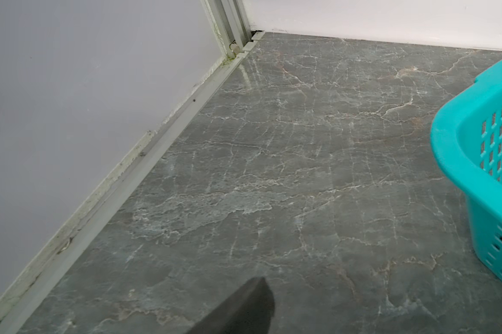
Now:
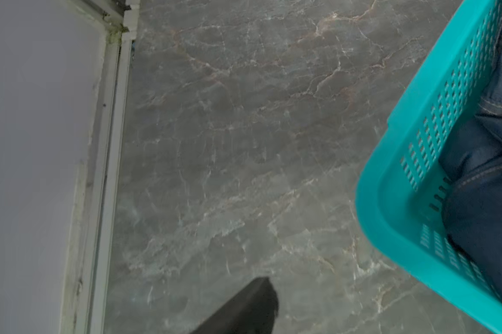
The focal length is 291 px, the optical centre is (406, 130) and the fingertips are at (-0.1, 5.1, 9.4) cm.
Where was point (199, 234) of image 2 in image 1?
[221, 205]
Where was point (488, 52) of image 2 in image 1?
out of view
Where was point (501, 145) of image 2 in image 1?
out of view
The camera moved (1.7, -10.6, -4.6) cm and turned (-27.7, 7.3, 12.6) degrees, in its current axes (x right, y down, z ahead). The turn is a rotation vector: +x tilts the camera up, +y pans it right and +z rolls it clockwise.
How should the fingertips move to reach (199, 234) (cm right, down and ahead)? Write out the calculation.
Match in image 1: (221, 205)
Lens distortion: small
With the camera's turn undone = (221, 205) rotated by (27.7, -7.3, -12.6) degrees = (180, 108)
Disparity in y = 108 − 234 = -126 px
Pixels from centre = 108 − 130 = -22 px
Depth = (focal length × move down − pixels from centre × move ahead) ÷ disparity = (291 × (-10.6) − (-22) × (-4.6)) ÷ (-126) = (-3084.6 − 101.2) ÷ (-126) = -3185.8 ÷ (-126) = 25.3 cm
Right of the camera ≈ -18.1 cm
Down from the camera ≈ 8.5 cm
Offset = (right, down, depth) − fingertips = (-18.1, 8.5, 25.3) − (-0.1, 5.1, 9.4) = (-18.0, 3.4, 15.9) cm
Would closing now pinch that exact spot? no
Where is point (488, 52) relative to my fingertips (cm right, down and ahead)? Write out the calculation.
Match in image 1: out of view, so can't triangulate
Estimated depth ≈ 28.7 cm
Right of the camera ≈ 8.1 cm
Down from the camera ≈ -7.2 cm
Offset = (right, down, depth) − fingertips = (8.1, -7.2, 28.7) − (-0.1, 5.1, 9.4) = (8.2, -12.3, 19.3) cm
Would closing now pinch that exact spot? no
